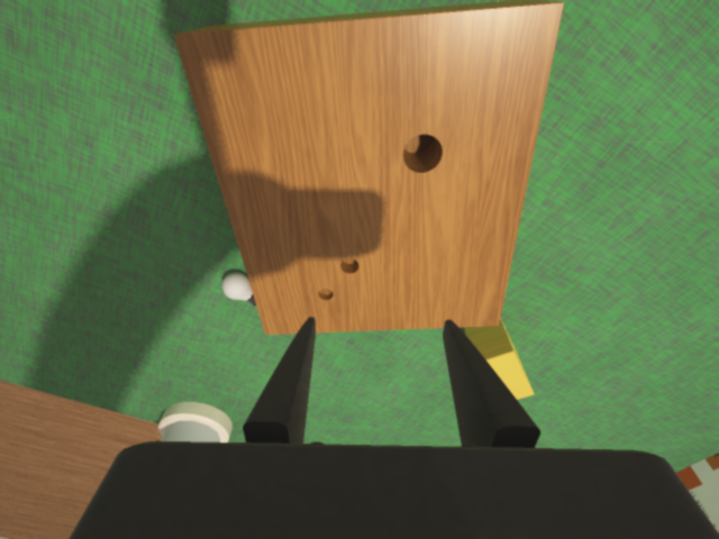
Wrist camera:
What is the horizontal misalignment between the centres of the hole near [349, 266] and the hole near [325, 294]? about 0.03 metres
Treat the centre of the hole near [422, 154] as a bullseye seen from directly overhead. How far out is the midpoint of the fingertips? about 0.04 metres
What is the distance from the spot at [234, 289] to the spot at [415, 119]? about 0.22 metres
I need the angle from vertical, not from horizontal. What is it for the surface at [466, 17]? about 89 deg
